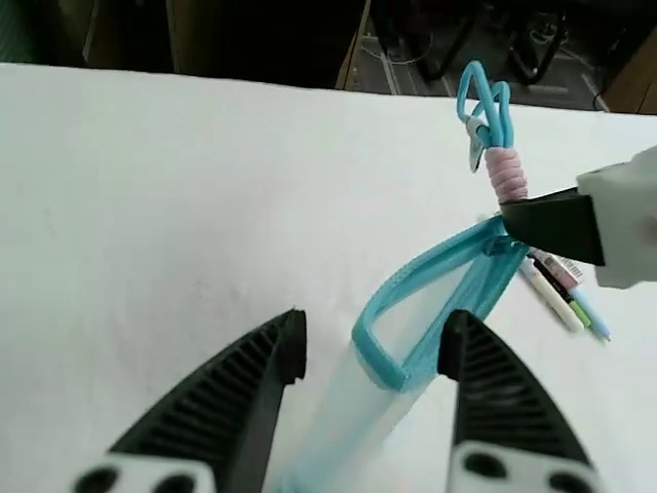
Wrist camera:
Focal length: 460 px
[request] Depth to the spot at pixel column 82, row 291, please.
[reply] The depth of the spot at pixel column 82, row 291 is 14 in.
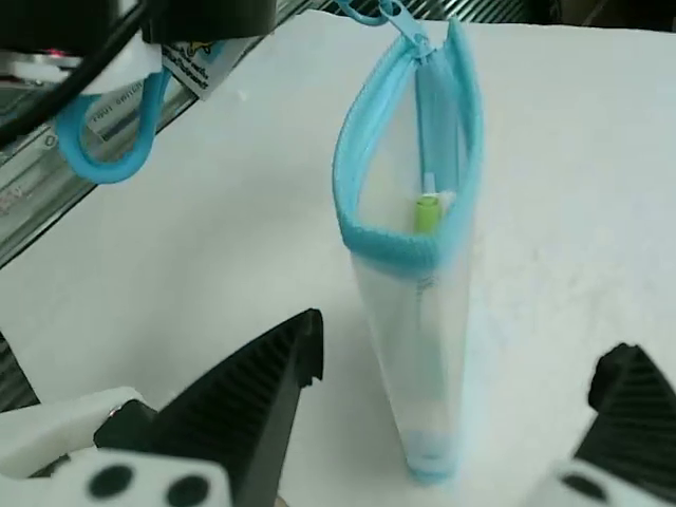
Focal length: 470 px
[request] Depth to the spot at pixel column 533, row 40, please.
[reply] The depth of the spot at pixel column 533, row 40 is 20 in.
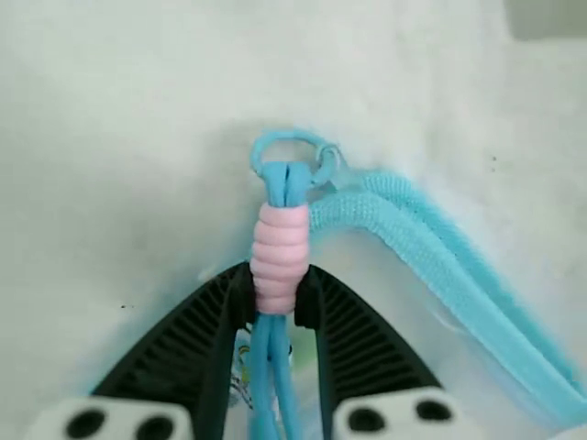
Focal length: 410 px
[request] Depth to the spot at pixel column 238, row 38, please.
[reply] The depth of the spot at pixel column 238, row 38 is 5 in.
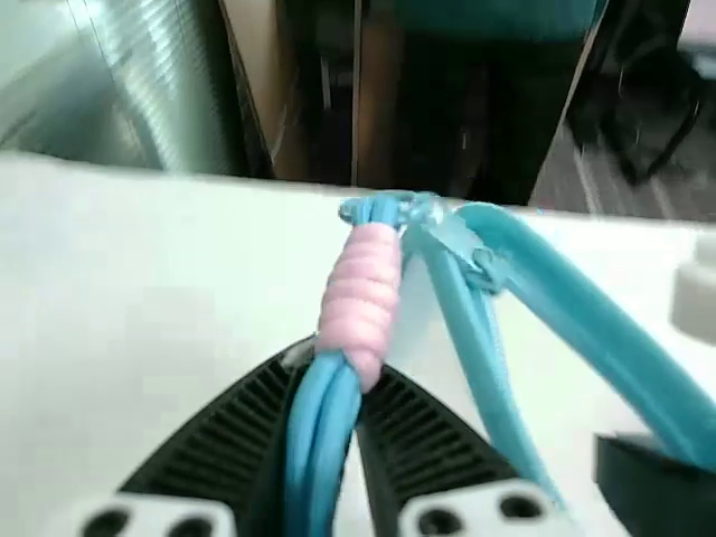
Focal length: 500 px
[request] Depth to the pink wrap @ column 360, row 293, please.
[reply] The depth of the pink wrap @ column 360, row 293 is 5 in.
